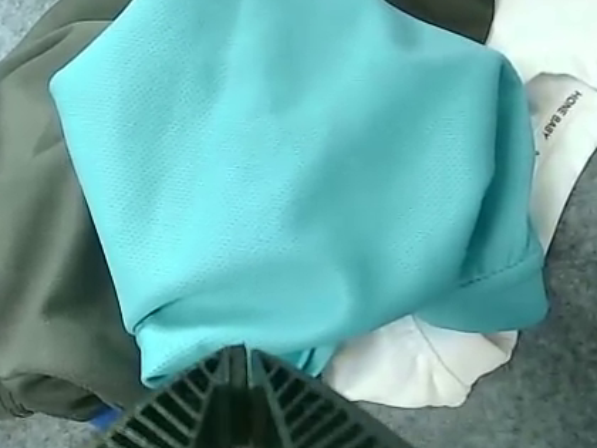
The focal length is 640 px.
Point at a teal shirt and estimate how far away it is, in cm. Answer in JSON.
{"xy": [302, 157], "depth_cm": 19.8}
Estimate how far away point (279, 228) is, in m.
0.193
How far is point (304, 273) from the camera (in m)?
0.194
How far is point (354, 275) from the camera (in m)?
0.192
